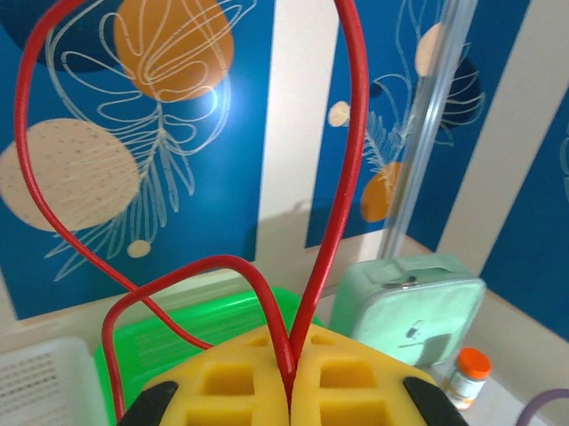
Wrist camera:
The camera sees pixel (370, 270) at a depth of 589 millimeters.
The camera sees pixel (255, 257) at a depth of 743 millimeters.
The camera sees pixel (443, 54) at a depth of 718 millimeters.
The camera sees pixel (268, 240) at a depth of 740 millimeters.
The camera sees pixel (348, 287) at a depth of 589 millimeters.
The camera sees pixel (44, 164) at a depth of 465 millimeters.
